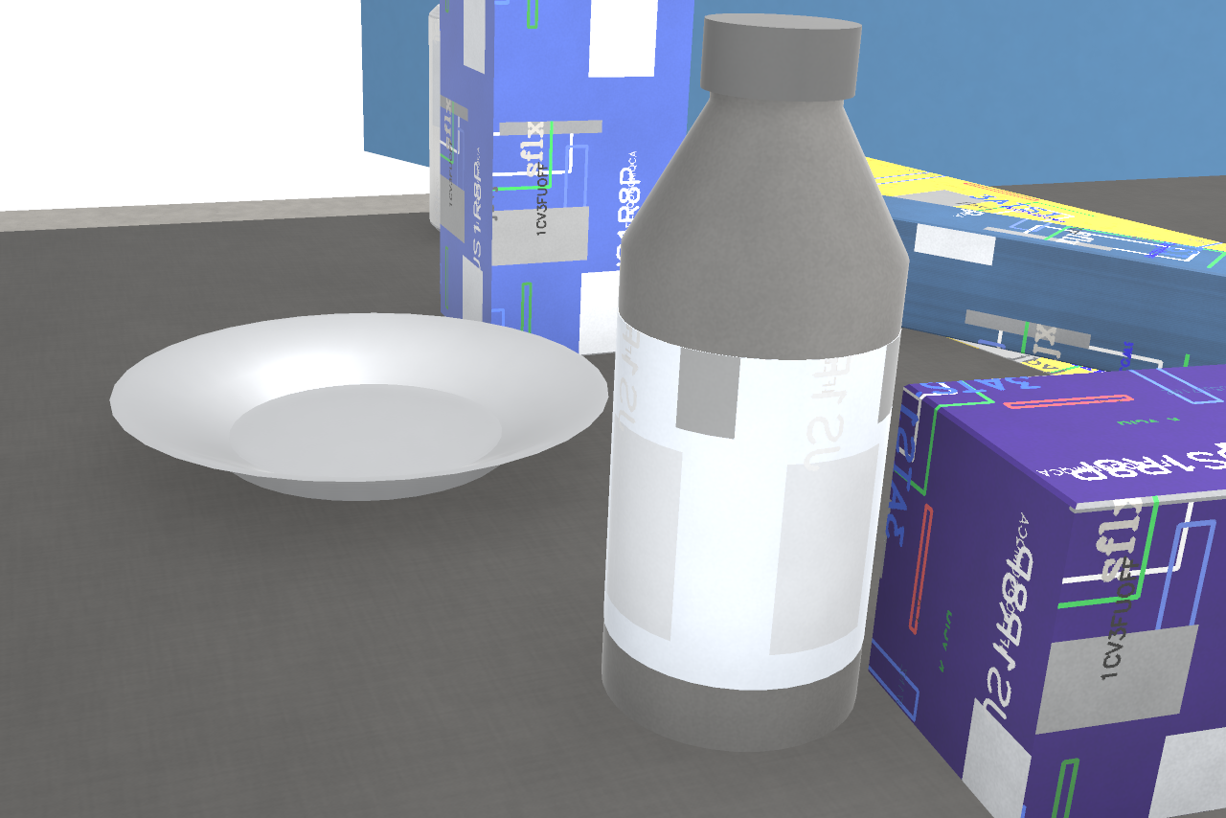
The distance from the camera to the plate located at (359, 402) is 0.46m.
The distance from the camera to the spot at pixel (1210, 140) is 3.48m.
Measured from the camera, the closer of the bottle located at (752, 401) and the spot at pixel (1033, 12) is the bottle located at (752, 401).
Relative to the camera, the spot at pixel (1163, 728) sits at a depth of 0.26m.
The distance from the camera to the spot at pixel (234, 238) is 0.67m.
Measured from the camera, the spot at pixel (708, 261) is 0.26m away.
